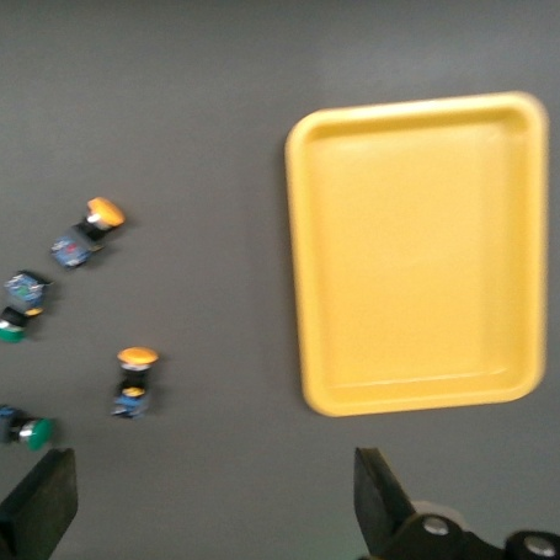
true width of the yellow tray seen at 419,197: 0.264 m
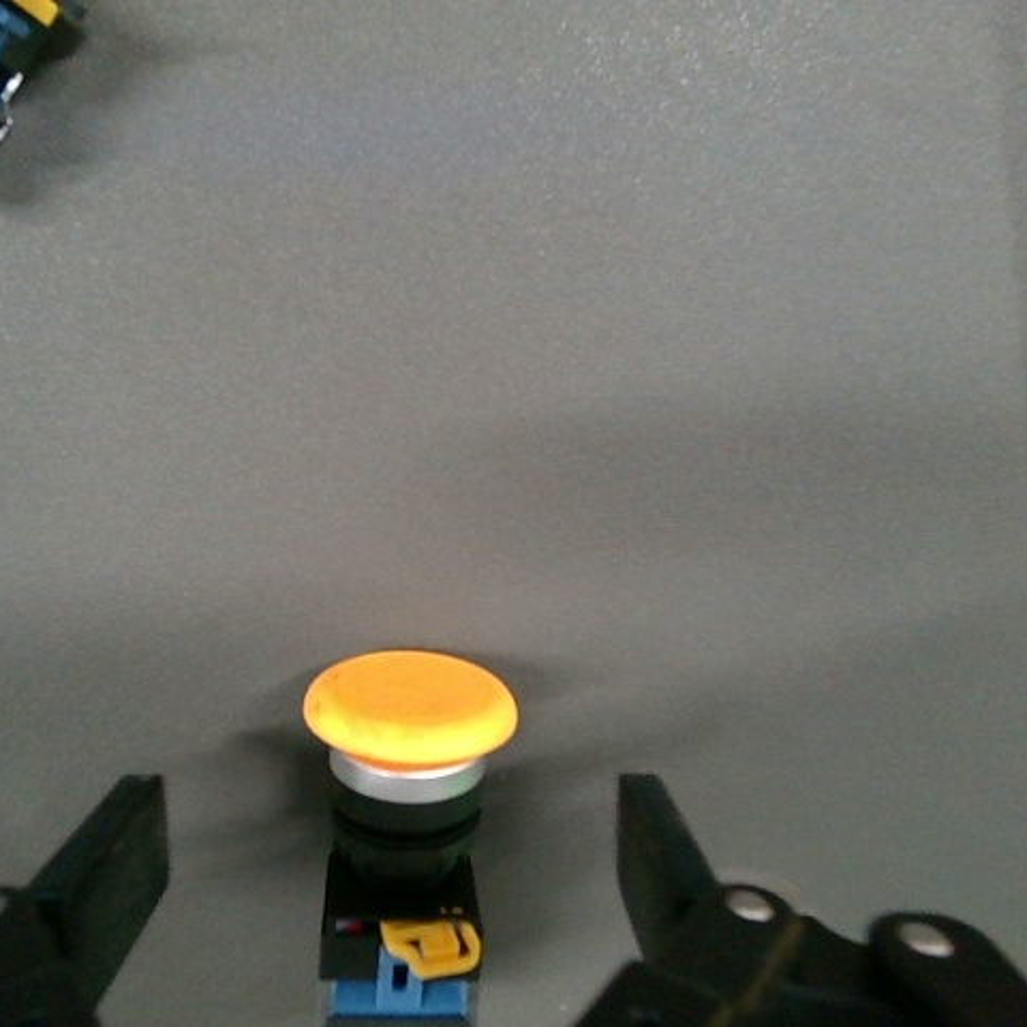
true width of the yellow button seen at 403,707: 0.039 m
